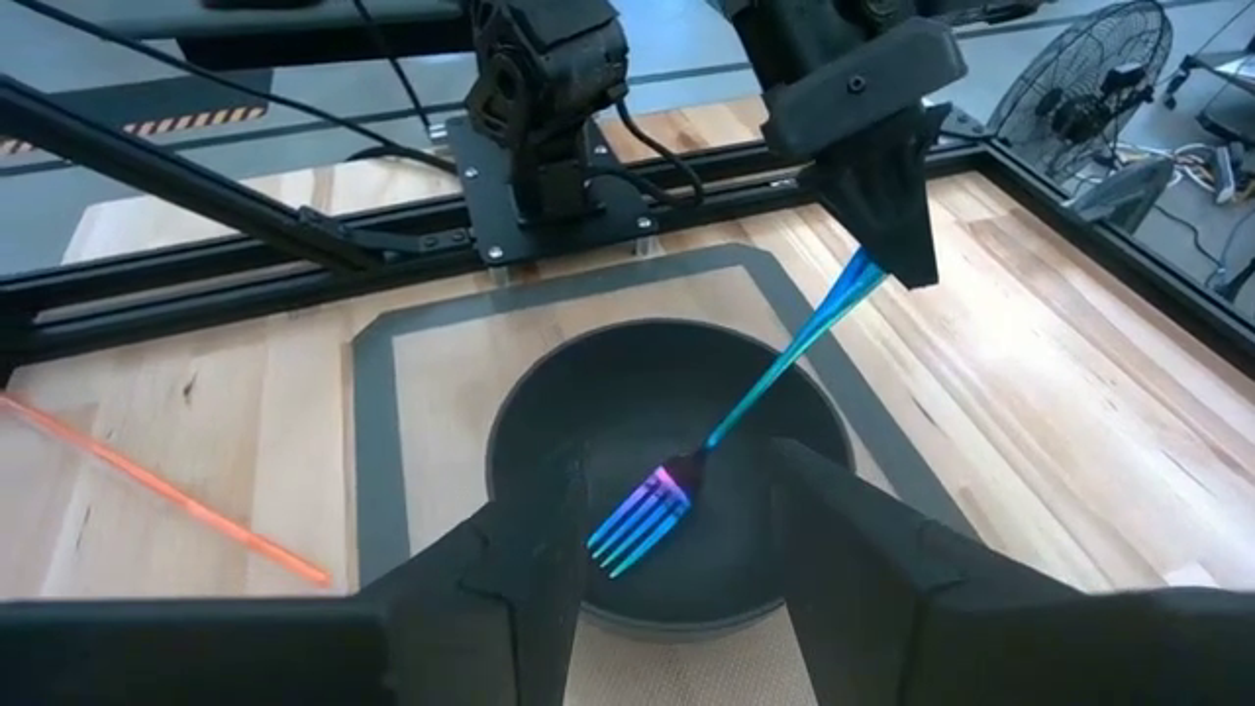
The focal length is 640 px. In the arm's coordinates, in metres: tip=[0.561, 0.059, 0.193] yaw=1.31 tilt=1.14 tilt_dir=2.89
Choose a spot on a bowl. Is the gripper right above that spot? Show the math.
Bowl: pixel (550, 424)
Spot straight below the gripper: below the picture
Error right in the picture ≈ -0.049 m
Error up in the picture ≈ 0.125 m
Picture right, in the arm's axes = (cos(yaw), sin(yaw)) = (cos(1.31), sin(1.31)) = (0.258, 0.966)
Picture up, in the arm's axes = (-sin(yaw), cos(yaw)) = (-0.966, 0.258)
Move = error right * picture right + error up * picture up = -0.049 * (0.258, 0.966) + 0.125 * (-0.966, 0.258) = (-0.133, -0.015) m
New position = tip + move = (0.561, 0.059) + (-0.133, -0.015) = (0.428, 0.044) m
Distance to move = sqrt((-0.133)^2 + (-0.015)^2) = 0.134 m
Lined up (within 0.02 m)? 0.134 >= 0.02, so no
